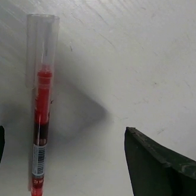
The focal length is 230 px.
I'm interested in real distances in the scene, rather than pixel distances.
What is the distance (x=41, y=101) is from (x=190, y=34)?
0.106 m

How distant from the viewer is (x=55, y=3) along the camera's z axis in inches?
4.74

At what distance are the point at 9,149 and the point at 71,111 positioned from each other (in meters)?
0.052

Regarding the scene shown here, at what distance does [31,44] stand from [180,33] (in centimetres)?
9.6

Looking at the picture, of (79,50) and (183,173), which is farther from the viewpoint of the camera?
(79,50)

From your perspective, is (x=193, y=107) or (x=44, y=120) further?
(x=193, y=107)

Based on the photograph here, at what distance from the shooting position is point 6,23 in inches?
4.59

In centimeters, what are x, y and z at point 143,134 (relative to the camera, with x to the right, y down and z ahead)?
(2.4, 2.0, 13.0)

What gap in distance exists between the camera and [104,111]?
0.168 m

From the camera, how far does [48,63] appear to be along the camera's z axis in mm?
132

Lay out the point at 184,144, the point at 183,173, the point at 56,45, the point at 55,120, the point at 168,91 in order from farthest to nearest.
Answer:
1. the point at 184,144
2. the point at 168,91
3. the point at 55,120
4. the point at 56,45
5. the point at 183,173

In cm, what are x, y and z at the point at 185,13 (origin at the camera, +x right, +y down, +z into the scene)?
(5.3, -5.2, 15.1)

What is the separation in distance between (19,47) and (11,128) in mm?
56

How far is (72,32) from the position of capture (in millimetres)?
131

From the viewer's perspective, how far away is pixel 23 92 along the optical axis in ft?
0.456

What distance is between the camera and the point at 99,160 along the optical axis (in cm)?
19.3

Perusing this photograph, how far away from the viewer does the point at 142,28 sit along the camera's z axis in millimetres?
146
